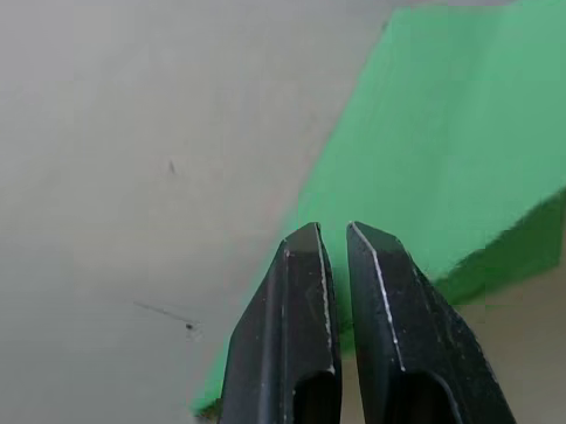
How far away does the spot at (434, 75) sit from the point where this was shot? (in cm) The spot at (434, 75) sits about 13.9 centimeters away.
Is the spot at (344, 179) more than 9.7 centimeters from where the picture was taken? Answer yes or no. yes
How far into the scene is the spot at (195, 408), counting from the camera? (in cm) 9.8 centimeters from the camera.
